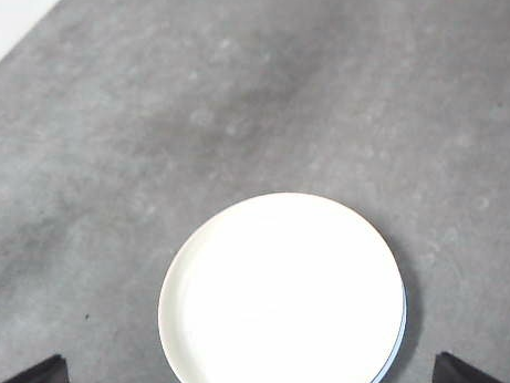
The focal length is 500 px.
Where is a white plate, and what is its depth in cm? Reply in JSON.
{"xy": [281, 317], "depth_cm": 43.2}
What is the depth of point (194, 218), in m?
0.529
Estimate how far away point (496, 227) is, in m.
0.428
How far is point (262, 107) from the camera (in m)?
0.600
